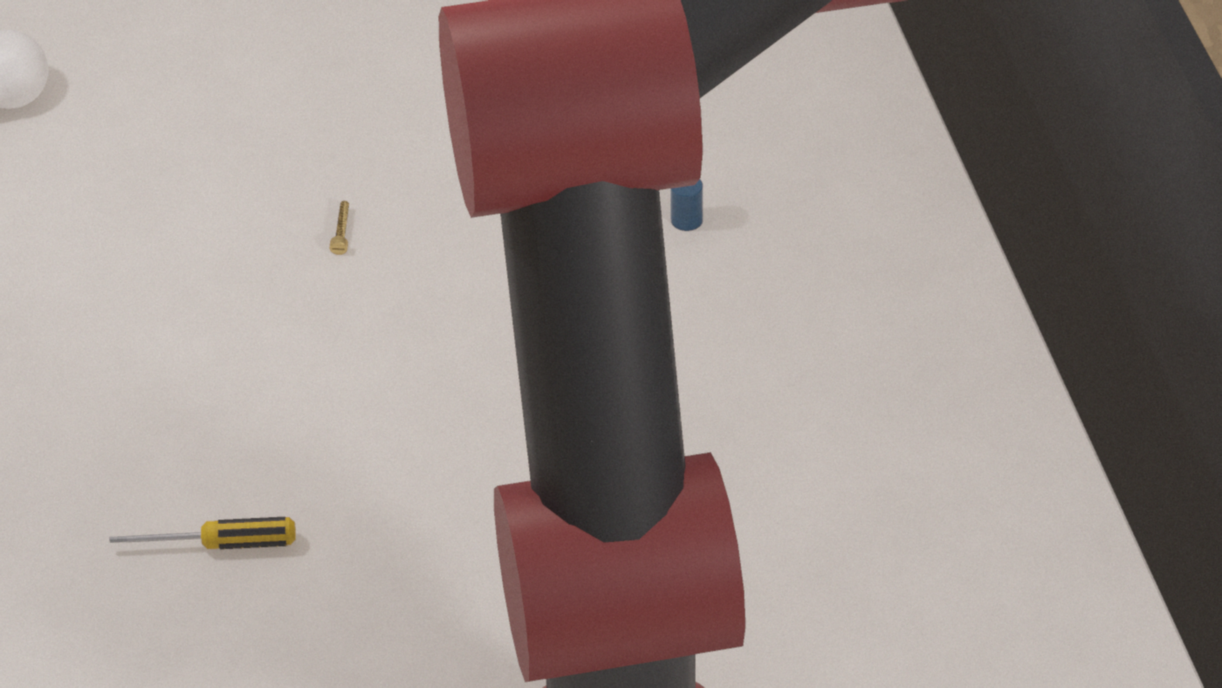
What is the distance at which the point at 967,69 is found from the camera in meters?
2.58

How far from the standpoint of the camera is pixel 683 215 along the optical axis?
2.22 meters

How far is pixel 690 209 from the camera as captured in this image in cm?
221.8

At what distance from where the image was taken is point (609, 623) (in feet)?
5.73

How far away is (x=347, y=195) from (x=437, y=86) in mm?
116

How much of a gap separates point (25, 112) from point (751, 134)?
469 mm

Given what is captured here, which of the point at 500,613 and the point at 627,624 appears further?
the point at 500,613

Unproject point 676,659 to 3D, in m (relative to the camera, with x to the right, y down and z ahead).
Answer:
(0.033, 0.159, 1.804)

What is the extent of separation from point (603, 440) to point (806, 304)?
0.48 metres

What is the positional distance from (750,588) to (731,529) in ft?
0.91

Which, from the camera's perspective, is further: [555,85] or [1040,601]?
[1040,601]

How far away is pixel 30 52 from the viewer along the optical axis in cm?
229.7

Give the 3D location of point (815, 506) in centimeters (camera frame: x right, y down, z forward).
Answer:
(11.8, 9.4, 206.7)

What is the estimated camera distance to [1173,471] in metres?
2.27

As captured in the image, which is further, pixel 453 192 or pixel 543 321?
pixel 453 192

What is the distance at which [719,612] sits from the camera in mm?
1757

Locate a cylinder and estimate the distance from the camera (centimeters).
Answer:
(687, 207), 221.7 centimeters

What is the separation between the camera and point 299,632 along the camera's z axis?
2008 mm
